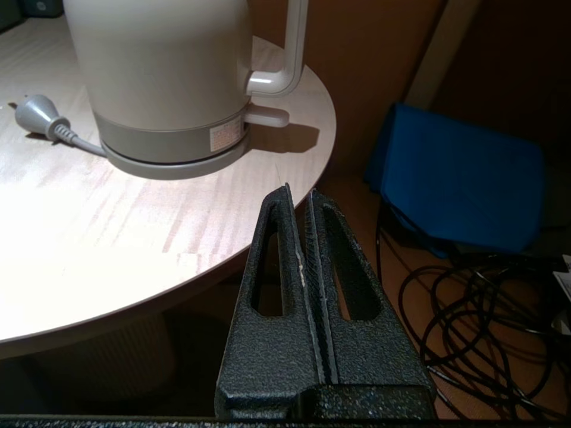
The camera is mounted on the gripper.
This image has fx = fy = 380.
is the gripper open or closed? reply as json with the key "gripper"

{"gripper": "closed"}

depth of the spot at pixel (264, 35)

68.5 cm

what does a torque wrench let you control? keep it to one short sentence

it lets you control how tightly you turn a bolt or nut.

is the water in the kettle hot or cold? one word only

unknown

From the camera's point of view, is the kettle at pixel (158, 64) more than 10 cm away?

yes

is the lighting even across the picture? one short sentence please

no, the table on the left is brightly lit while the right side is quite dark.

